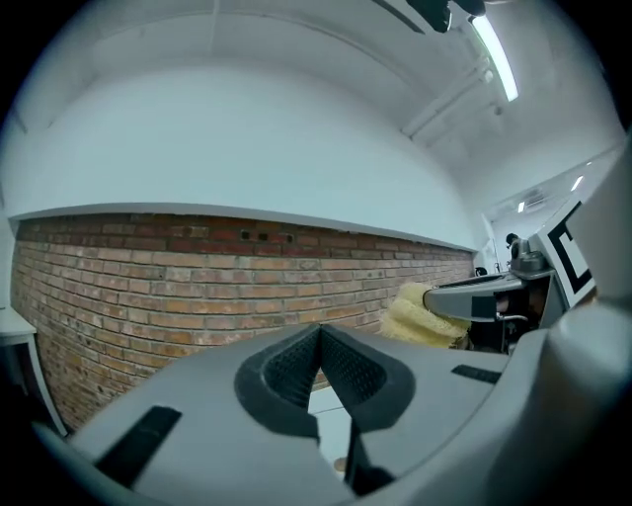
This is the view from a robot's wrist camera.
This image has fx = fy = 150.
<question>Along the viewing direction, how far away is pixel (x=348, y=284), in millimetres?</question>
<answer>Around 733 mm</answer>
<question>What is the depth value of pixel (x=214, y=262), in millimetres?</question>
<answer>Around 510 mm</answer>
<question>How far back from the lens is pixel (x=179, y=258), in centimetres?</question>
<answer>Around 45.3 cm</answer>
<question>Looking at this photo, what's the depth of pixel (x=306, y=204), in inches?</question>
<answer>Around 22.8 in</answer>
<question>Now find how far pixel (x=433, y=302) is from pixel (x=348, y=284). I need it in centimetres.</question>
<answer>Around 60.9 cm</answer>
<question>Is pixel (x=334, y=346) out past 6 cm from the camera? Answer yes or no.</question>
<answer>Yes</answer>
